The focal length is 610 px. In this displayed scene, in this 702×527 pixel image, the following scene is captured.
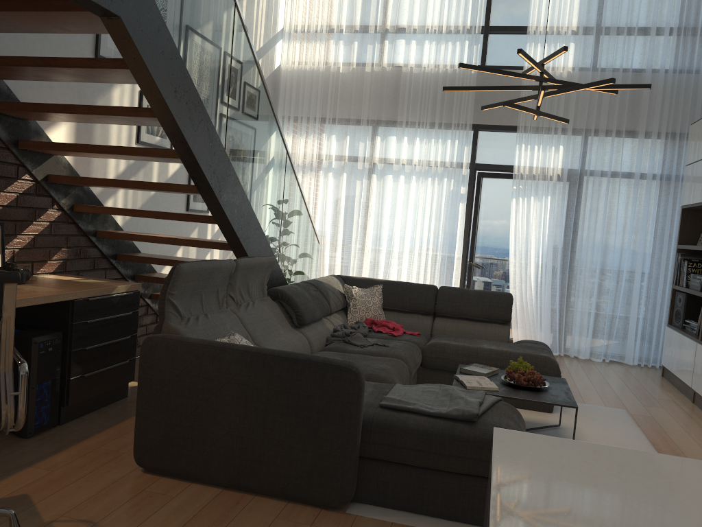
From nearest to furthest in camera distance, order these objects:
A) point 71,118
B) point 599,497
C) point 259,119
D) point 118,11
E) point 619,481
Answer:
point 599,497 < point 619,481 < point 118,11 < point 71,118 < point 259,119

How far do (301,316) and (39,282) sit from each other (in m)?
1.60

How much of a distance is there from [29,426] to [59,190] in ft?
5.13

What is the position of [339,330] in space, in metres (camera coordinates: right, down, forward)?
(-0.08, 0.50, 4.56)

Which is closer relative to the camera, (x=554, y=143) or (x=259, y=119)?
(x=259, y=119)

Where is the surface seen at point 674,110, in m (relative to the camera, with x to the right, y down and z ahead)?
(3.37, -1.59, 6.35)

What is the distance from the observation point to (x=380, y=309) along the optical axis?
17.1 ft

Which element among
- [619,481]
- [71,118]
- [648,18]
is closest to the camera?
[619,481]

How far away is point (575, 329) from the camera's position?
258 inches

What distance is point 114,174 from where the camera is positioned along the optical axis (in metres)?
4.48

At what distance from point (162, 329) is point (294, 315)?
131 cm

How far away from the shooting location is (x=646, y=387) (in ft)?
18.1

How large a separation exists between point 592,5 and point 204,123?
16.0 ft

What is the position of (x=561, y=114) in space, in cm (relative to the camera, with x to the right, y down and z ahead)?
(223, -158, 646)

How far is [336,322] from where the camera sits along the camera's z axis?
479cm

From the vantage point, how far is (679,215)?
6.38 m

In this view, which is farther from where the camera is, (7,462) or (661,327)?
(661,327)

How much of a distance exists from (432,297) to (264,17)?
379 cm

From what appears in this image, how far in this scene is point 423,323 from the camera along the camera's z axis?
5.22 meters

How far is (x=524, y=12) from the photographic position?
6.83m

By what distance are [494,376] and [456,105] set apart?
3.77 meters

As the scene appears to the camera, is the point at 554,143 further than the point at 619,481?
Yes

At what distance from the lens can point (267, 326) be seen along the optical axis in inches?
148
